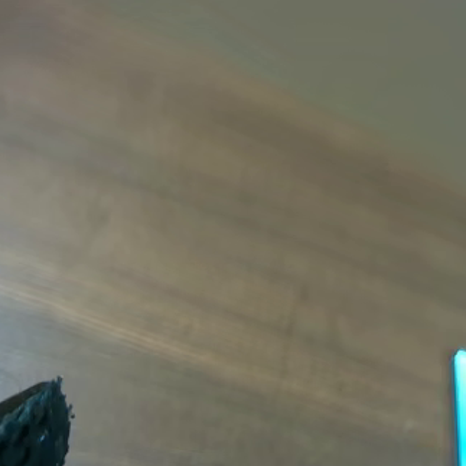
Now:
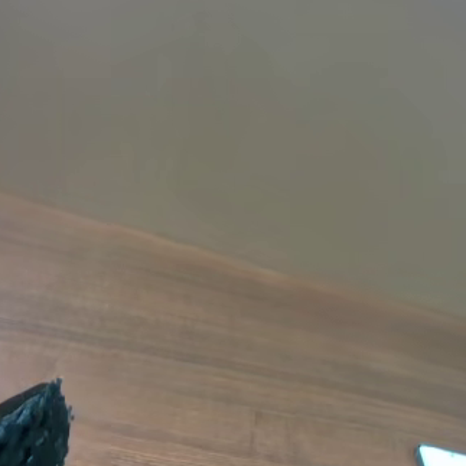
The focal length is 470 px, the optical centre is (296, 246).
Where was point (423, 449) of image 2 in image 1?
[460, 355]
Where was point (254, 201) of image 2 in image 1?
[336, 51]
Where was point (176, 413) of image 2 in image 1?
[222, 280]
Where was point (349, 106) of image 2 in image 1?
out of view
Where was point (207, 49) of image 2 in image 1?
out of view
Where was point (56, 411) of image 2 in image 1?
on the gripper
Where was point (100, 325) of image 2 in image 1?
[156, 175]
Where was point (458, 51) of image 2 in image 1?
out of view
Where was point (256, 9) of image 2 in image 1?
out of view
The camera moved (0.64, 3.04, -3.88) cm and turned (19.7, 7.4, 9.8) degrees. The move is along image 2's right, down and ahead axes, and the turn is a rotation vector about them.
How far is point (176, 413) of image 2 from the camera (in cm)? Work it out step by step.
In image 1: (222, 280)
Lens distortion: small
Corrected for the turn = (222, 280) rotated by (-19.7, -7.4, -9.8) degrees = (170, 477)
Shift in y = 477 - 413 = 64 px
Pixels from centre = 477 - 246 = 231 px
Depth = (focal length × move down - pixels from centre × move ahead) / shift = (470 × 3.04 - 231 × (-3.88)) / 64 = (1428.8 - (-896.28)) / 64 = 2325.08 / 64 = 36.3 cm
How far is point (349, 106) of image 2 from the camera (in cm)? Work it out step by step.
In image 1: out of view, so can't triangulate
Depth ≈ 58.4 cm
